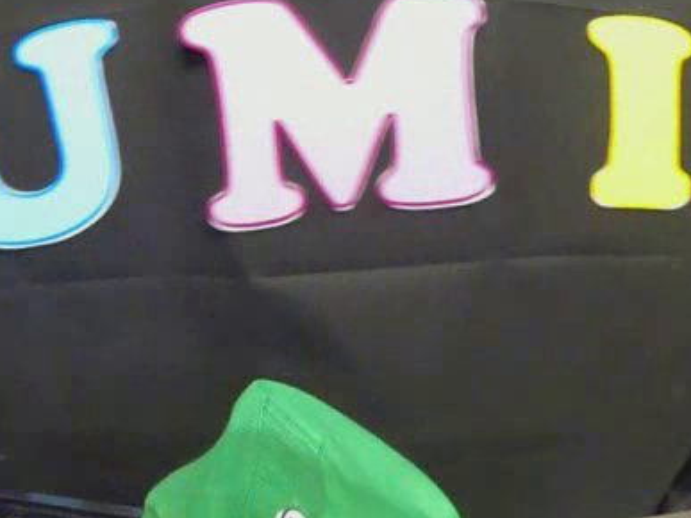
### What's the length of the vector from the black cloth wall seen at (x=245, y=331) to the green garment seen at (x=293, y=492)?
681 mm

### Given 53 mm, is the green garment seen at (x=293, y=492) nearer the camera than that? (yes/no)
No

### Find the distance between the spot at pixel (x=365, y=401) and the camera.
849 mm

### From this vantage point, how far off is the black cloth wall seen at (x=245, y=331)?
792 mm

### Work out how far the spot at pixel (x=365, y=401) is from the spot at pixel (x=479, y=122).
480 mm

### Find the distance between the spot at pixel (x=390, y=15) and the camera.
647 mm

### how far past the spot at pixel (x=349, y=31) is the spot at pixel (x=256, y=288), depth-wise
119 mm

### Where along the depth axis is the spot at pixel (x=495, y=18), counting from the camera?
655 mm

